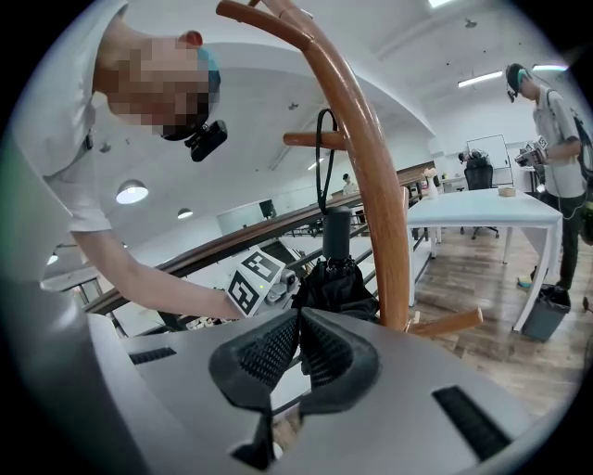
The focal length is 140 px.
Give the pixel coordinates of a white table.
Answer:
[486,209]

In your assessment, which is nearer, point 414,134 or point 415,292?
point 415,292

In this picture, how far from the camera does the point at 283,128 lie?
3.506 meters

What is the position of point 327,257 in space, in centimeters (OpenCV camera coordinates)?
(3.7, 2.6, 18.0)

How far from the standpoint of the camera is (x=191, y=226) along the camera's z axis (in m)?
5.181

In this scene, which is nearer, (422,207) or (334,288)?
(334,288)

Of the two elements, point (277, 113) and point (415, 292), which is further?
point (277, 113)

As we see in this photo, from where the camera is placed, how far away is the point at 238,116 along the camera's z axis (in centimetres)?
249.1

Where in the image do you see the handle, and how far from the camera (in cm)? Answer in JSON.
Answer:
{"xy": [336, 234], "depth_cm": 17.4}

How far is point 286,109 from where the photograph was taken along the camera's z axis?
2741 mm

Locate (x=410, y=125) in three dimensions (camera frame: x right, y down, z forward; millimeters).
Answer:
(3570, -3592, 3040)

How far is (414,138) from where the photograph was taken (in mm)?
3221

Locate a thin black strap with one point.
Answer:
(327, 149)

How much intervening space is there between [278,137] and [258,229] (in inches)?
181.27

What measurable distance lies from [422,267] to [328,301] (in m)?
1.726

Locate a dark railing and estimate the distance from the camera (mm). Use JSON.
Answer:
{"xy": [232, 242], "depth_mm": 537}

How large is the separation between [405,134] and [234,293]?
6003 millimetres

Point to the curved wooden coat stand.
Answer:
[371, 176]

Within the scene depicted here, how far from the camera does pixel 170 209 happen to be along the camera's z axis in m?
4.233

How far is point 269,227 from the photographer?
602 mm

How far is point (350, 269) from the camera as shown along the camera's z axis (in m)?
0.172

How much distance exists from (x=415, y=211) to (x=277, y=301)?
1137 mm
